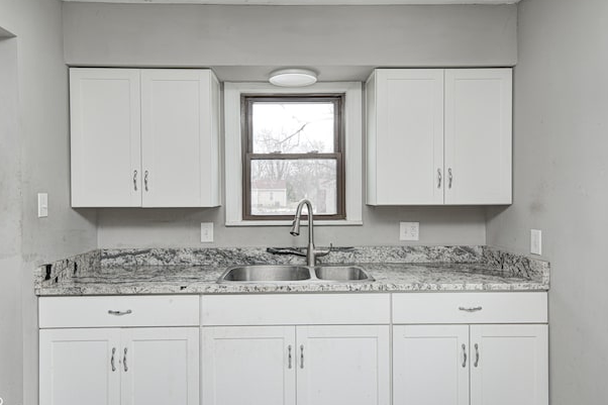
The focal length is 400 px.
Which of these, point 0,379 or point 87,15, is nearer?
point 0,379

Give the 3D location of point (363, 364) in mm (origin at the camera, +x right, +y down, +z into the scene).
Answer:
(297, 813, 2045)

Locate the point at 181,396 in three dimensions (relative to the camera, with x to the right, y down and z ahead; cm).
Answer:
(-61, 96, 201)

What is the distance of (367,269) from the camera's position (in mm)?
2457

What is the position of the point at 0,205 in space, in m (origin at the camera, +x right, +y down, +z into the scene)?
(-1.40, 0.01, 1.84)

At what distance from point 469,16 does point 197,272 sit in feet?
7.08

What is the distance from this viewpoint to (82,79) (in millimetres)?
2281

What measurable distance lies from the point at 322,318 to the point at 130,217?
1.45m

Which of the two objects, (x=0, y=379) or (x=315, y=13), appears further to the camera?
(x=315, y=13)

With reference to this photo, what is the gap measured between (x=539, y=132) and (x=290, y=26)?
146 cm

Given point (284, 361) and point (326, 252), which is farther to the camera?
point (326, 252)

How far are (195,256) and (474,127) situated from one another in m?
1.89

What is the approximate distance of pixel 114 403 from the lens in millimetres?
1992

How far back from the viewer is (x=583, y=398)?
1816 millimetres

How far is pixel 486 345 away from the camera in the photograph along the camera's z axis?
2058 mm

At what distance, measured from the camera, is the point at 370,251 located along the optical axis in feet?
8.77

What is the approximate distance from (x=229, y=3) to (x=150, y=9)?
0.44 metres

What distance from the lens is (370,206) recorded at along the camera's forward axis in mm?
2702

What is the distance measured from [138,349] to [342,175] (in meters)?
1.60

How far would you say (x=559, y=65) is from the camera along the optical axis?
194 cm

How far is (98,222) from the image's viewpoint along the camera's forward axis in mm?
2621
